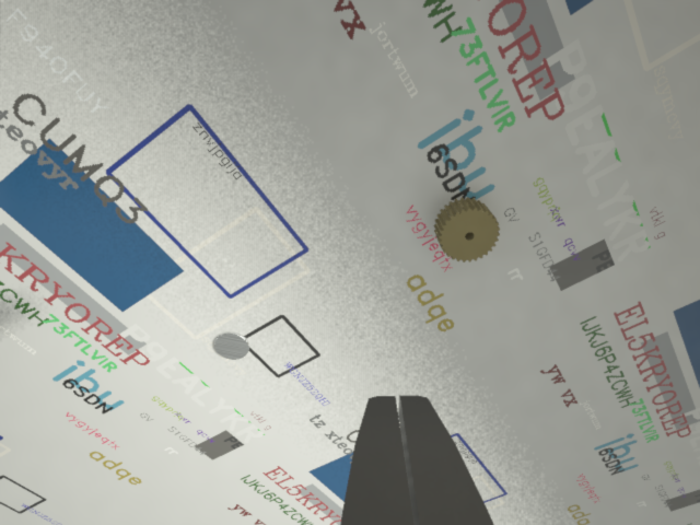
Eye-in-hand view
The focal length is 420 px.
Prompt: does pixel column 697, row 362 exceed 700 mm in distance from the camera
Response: no

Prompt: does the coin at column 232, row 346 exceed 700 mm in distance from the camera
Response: no

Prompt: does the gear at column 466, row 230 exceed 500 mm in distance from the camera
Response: no

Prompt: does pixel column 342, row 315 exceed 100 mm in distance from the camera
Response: yes

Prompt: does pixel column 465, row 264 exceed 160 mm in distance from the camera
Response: yes

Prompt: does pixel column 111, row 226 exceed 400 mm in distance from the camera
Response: no

